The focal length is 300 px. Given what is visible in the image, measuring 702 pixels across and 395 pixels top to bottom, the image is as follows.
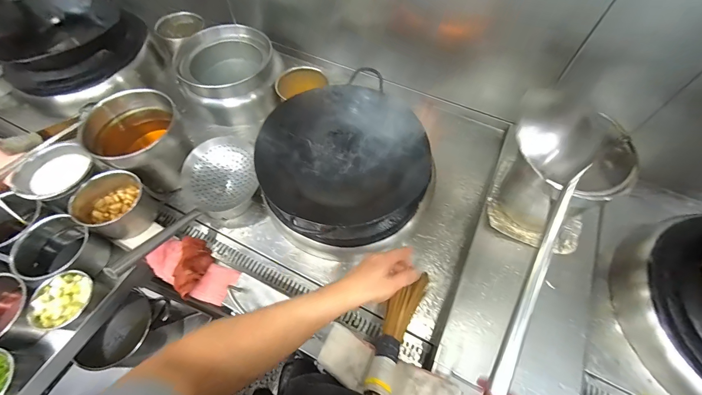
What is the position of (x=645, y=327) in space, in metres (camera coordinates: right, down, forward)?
(0.710, 0.314, 0.731)

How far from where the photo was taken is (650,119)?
806 mm

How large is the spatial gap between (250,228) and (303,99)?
40.2 centimetres

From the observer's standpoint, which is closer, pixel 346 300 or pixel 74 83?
pixel 346 300

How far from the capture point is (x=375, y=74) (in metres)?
0.870

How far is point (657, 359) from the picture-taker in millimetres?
714

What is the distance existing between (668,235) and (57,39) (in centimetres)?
209.6

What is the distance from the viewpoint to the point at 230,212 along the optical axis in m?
0.884

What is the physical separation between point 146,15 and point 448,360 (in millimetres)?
1847

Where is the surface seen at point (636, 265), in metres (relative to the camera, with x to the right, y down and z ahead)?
(0.705, 0.169, 0.749)

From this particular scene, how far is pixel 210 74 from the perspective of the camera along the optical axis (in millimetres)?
1089

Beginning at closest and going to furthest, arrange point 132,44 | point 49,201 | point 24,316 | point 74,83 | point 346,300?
point 346,300 < point 24,316 < point 49,201 < point 74,83 < point 132,44

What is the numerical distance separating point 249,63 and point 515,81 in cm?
89.2

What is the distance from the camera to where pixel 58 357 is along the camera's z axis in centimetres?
64.0

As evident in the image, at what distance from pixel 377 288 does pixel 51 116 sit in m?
1.418

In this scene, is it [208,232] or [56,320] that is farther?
[208,232]

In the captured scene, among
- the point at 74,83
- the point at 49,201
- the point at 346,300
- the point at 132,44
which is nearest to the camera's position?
the point at 346,300

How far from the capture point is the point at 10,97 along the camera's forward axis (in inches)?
44.88

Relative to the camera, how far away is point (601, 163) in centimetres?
63.6

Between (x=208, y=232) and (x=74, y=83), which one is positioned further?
(x=74, y=83)

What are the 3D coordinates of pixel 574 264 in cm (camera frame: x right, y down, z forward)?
(56.5, 16.9, 76.8)

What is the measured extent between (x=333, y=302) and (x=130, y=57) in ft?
4.143

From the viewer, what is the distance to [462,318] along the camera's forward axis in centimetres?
70.4
